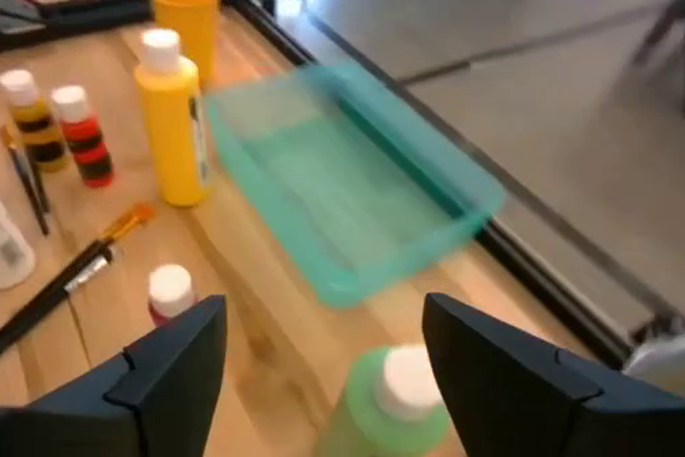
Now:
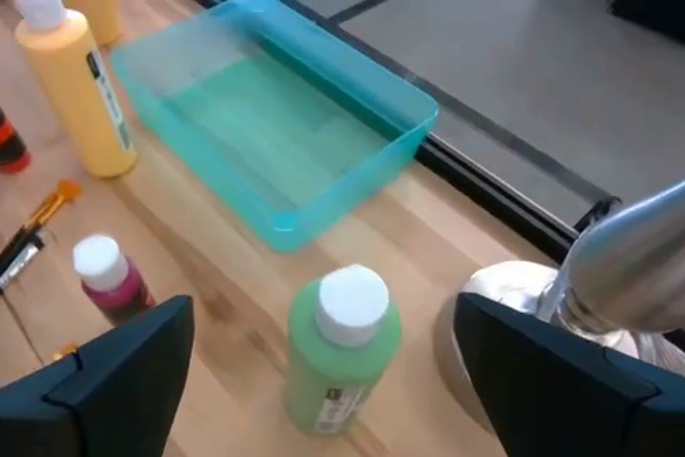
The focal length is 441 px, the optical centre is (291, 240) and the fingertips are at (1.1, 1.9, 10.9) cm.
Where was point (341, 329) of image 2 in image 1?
[397, 403]
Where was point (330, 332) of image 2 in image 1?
[386, 403]
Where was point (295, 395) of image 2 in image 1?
[328, 453]
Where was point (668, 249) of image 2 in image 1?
out of view
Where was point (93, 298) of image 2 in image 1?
[155, 320]
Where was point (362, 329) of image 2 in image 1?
[416, 408]
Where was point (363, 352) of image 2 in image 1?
[412, 431]
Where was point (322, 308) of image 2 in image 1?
[383, 378]
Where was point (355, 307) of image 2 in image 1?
[415, 385]
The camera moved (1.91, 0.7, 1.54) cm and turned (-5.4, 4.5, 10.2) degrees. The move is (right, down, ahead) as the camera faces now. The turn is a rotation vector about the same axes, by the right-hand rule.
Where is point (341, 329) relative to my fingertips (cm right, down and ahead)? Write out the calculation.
In image 1: (397, 403)
Lens distortion: small
Corrected for the turn = (397, 403) rotated by (5.4, -4.5, -10.2) degrees = (381, 338)
Disparity in x = 381 - 341 = 40 px
Pixels from centre = 381 - 291 = 90 px
Depth = (focal length * move right - pixels from centre * move ahead) / disparity = (441 * 1.91 - 90 * 1.54) / 40 = (842.31 - 138.6) / 40 = 703.71 / 40 = 17.6 cm
Right of the camera = (x - centre x) * depth / focal length = (341 - 291) * 17.6 / 441 = 2.0 cm
Down from the camera = (y - centre y) * depth / focal length = (329 - 240) * 17.6 / 441 = 3.6 cm
From the fingertips = (right, down, depth) - fingertips = (2.0, 3.6, 17.6) - (1.1, 1.9, 10.9) = (0.9, 1.7, 6.7) cm
Between the fingers? no
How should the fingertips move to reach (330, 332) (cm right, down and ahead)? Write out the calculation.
In image 1: (386, 403)
Lens distortion: small
Corrected for the turn = (386, 403) rotated by (5.4, -4.5, -10.2) degrees = (371, 340)
Disparity in x = 371 - 330 = 41 px
Pixels from centre = 371 - 291 = 80 px
Depth = (focal length * move right - pixels from centre * move ahead) / disparity = (441 * 1.91 - 80 * 1.54) / 41 = (842.31 - 123.2) / 41 = 719.11 / 41 = 17.5 cm
Right of the camera = (x - centre x) * depth / focal length = (330 - 291) * 17.5 / 441 = 1.5 cm
Down from the camera = (y - centre y) * depth / focal length = (332 - 240) * 17.5 / 441 = 3.7 cm
From the fingertips = (right, down, depth) - fingertips = (1.5, 3.7, 17.5) - (1.1, 1.9, 10.9) = (0.4, 1.8, 6.6) cm
Between the fingers? no
